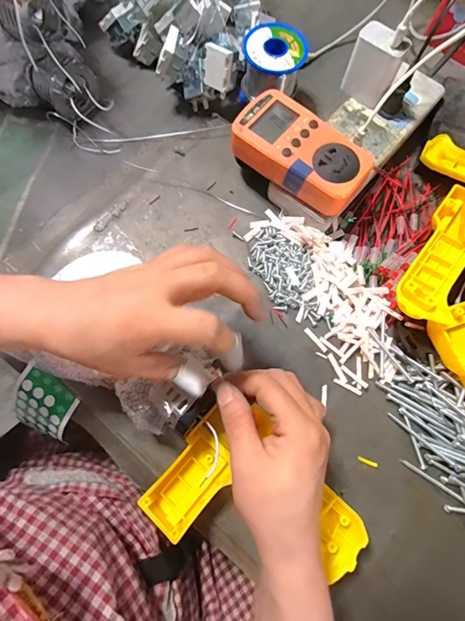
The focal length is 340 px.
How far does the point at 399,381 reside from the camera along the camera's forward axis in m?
0.313

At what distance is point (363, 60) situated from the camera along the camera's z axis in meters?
0.336

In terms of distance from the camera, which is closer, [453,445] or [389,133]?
[453,445]

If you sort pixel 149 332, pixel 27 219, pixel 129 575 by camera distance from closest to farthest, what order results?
1. pixel 149 332
2. pixel 129 575
3. pixel 27 219

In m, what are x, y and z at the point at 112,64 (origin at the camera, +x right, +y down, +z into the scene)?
(-0.145, -0.297, 0.408)

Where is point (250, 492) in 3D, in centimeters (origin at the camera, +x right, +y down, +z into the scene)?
(1.0, 10.6, 19.7)

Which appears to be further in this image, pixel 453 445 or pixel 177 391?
pixel 453 445

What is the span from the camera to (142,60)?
402mm

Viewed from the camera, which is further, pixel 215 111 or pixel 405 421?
pixel 215 111

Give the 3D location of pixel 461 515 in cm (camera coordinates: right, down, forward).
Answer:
(19.4, 17.3, 28.6)

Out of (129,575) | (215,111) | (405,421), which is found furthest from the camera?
(215,111)

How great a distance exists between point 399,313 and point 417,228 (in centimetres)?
10.0

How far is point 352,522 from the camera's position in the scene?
0.253 meters

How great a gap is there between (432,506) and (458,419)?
0.253 feet

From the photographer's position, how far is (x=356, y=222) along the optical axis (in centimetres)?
35.1

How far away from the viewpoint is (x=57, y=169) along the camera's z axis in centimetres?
36.6

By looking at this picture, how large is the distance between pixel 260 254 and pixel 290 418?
0.180 metres

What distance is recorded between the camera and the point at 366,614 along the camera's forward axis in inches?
10.69

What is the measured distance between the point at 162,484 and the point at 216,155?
33.5 centimetres

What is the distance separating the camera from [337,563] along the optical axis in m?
0.246

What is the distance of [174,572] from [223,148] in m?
0.432

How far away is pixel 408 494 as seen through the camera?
29.1 cm
